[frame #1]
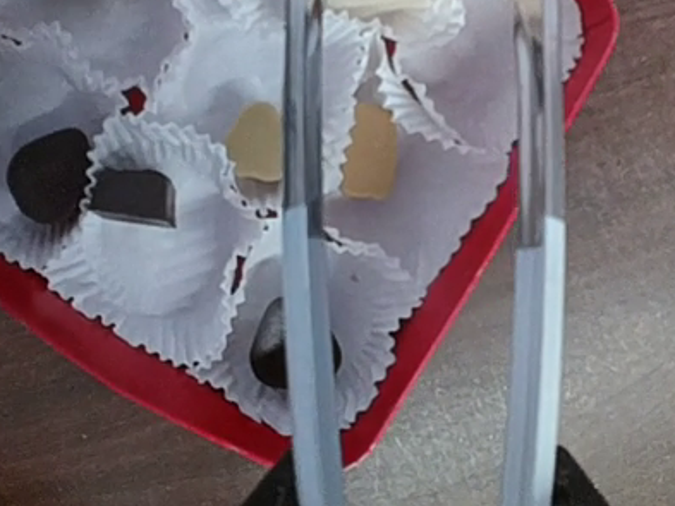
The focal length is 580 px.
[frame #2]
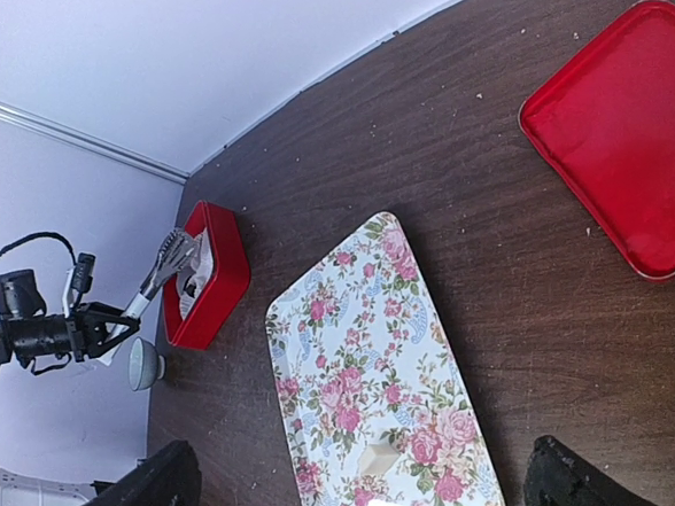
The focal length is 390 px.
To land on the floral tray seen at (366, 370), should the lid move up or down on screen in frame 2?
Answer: down
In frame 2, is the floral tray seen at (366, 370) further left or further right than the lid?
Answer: left
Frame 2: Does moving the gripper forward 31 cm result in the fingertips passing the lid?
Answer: yep
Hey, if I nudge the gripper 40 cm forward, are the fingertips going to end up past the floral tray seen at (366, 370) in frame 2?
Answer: yep
